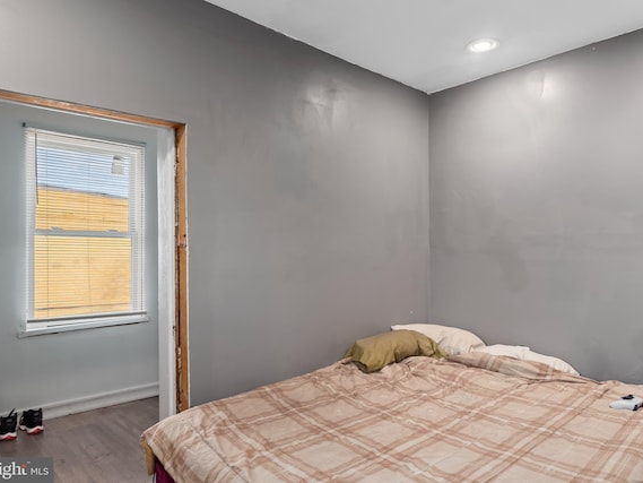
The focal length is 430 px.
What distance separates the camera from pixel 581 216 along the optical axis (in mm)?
2648

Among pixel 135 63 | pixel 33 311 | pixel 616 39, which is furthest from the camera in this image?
pixel 33 311

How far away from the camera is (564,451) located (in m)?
1.65

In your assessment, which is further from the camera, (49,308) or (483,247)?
(49,308)

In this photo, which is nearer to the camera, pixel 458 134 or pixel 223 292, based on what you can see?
pixel 223 292

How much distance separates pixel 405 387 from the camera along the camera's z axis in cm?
241

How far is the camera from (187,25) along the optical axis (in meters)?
2.18

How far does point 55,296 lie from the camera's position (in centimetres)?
384

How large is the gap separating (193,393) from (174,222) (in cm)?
87

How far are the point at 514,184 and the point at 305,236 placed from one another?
1531mm

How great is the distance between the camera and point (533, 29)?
2.44 metres

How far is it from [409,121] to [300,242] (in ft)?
4.78

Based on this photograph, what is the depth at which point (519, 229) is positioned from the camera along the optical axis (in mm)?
2956

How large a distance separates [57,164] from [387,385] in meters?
3.39

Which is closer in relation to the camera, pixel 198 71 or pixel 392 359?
pixel 198 71

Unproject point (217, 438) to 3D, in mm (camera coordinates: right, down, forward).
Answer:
(-418, 794, 1752)

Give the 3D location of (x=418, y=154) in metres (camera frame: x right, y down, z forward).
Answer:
(0.79, -0.70, 3.45)

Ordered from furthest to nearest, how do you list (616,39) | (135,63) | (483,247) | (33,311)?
(33,311), (483,247), (616,39), (135,63)

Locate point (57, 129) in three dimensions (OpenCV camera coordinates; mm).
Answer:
(-2291, -971, 3816)

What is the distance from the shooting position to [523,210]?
2.93m

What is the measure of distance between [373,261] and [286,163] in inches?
39.2

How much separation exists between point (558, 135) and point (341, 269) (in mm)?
1669

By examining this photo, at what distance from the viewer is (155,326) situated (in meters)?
4.30
